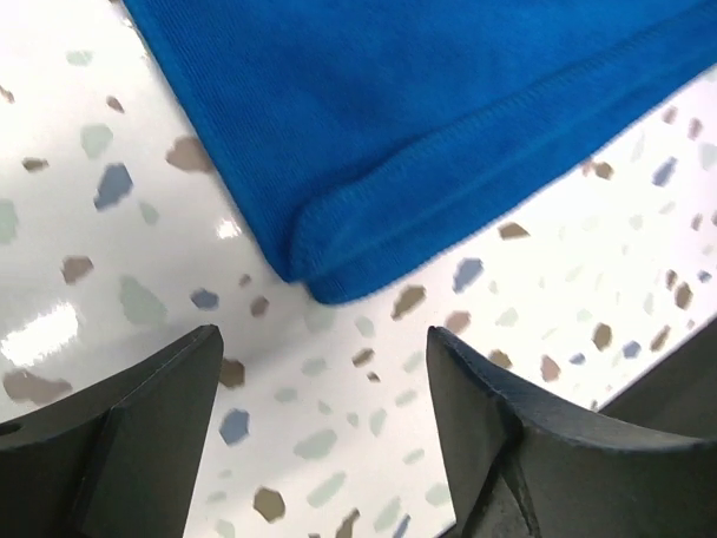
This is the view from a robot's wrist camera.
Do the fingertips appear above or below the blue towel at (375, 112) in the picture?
In the picture, the fingertips are below the blue towel at (375, 112).

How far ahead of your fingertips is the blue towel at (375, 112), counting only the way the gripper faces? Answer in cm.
It's 7.0 centimetres.

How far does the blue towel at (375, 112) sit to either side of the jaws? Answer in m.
0.019 metres to the right, approximately.

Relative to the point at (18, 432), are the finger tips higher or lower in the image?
In the image, the finger tips appear higher than the point at (18, 432).

